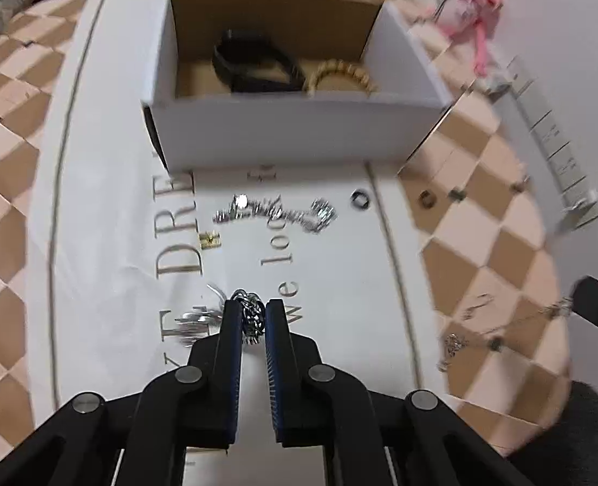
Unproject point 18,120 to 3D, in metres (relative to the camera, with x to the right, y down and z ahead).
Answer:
(-0.235, -0.103, 0.192)

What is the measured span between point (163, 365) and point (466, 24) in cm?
96.6

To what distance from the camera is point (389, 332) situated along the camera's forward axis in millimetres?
201

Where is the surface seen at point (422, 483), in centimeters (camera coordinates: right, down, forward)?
(2.8, 5.0, 5.3)

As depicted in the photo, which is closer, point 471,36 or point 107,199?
point 107,199

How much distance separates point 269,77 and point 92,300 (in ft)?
0.701

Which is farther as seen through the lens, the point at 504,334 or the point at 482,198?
the point at 482,198

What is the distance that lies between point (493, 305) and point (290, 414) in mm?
214

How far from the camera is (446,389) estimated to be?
19.6 cm

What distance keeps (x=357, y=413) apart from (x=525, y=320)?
23.7cm

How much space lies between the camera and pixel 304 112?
0.170 meters

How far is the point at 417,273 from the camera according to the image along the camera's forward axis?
21.8 cm

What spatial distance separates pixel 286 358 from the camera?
88 millimetres

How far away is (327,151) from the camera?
0.215m

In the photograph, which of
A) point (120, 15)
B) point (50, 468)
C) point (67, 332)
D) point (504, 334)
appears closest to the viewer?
point (50, 468)

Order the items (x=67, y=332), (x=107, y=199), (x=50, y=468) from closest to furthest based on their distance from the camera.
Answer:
(x=50, y=468) < (x=67, y=332) < (x=107, y=199)

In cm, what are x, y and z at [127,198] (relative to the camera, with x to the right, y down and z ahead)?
(-11.1, -2.8, 19.4)

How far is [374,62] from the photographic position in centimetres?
25.3

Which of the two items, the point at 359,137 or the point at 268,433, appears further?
the point at 359,137

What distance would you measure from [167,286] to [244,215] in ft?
0.213

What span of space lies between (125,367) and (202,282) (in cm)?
6.9

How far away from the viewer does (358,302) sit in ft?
0.668

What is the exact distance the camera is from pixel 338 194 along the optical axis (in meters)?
0.225
